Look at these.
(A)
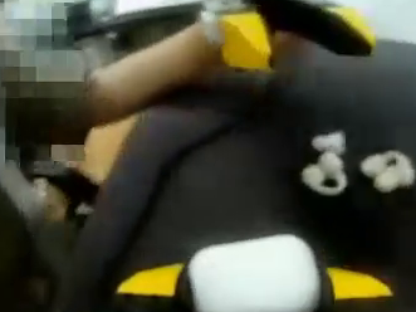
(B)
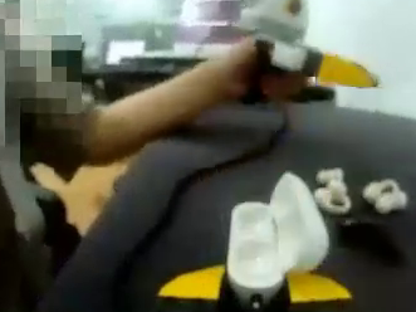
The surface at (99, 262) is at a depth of 5 inches.
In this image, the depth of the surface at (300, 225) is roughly 3 inches.
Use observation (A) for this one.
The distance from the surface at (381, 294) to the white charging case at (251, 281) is 2 inches.
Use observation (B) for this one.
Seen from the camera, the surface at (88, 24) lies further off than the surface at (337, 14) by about 43 inches.
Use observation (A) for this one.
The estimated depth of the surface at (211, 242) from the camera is 6 inches.
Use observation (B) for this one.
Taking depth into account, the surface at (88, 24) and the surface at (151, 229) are 106 inches apart.
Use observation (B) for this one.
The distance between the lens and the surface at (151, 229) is 6 inches.
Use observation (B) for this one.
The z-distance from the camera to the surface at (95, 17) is 86 inches.
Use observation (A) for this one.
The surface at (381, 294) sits 3 inches from the camera.
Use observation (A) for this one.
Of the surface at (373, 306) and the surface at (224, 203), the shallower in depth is the surface at (373, 306).
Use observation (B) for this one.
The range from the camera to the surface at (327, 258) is 5 inches.
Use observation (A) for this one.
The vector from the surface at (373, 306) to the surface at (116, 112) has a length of 13 inches.
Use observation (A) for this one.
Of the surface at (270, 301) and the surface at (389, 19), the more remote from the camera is the surface at (389, 19).
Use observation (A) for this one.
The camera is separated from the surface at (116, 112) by 13 inches.
